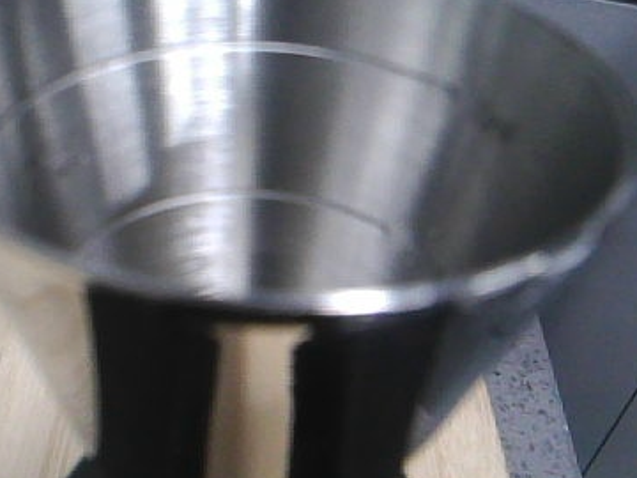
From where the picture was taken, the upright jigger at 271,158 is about 9.2 centimeters away.
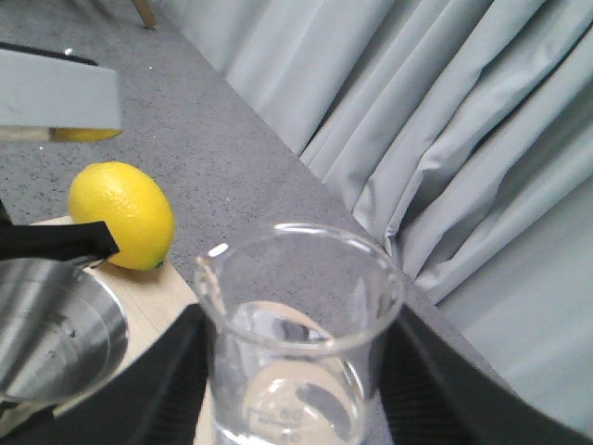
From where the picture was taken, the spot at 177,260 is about 40.7 centimeters away.
